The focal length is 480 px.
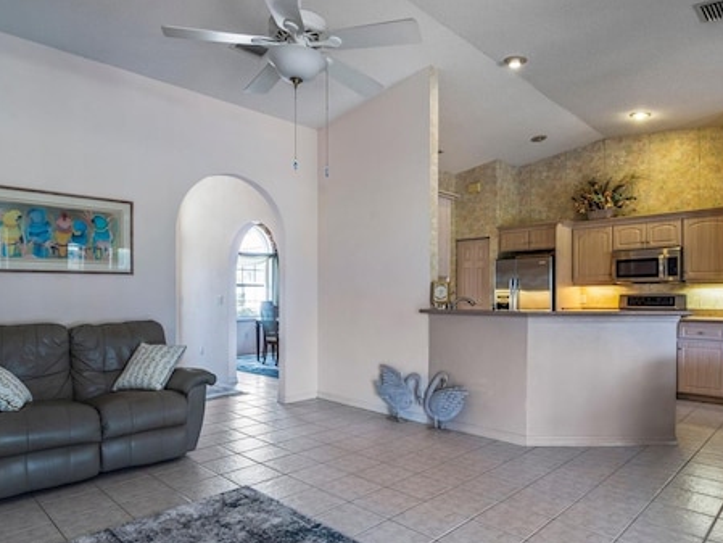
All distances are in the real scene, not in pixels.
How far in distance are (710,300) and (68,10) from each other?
7.29 meters

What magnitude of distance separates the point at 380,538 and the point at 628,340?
107 inches

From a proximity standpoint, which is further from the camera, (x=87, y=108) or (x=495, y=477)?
(x=87, y=108)

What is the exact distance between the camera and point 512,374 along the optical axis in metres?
4.03

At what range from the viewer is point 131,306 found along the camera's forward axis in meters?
4.48

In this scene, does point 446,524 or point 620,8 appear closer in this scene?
point 446,524

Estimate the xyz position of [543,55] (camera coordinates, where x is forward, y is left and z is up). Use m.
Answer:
(4.48, -1.70, 1.99)

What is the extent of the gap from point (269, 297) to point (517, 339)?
7.12m

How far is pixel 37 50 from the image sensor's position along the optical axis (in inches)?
158

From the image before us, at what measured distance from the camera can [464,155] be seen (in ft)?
23.1

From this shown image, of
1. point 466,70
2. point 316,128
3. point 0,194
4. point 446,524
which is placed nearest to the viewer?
point 446,524

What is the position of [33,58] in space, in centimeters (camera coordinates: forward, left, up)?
(400, 260, 168)

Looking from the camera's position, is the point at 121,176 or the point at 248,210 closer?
the point at 121,176

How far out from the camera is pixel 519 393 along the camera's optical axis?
13.1 ft

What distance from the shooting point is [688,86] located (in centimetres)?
484

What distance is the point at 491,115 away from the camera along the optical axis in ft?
19.3

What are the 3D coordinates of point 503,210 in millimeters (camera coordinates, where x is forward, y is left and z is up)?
(7355, -2192, 931)

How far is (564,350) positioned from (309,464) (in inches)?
88.6

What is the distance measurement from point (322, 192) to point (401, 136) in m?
1.36

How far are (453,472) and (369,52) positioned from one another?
363cm

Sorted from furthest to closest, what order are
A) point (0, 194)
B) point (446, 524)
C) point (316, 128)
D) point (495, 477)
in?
point (316, 128) > point (0, 194) > point (495, 477) > point (446, 524)

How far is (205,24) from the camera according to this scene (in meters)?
3.92

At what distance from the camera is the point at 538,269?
673cm
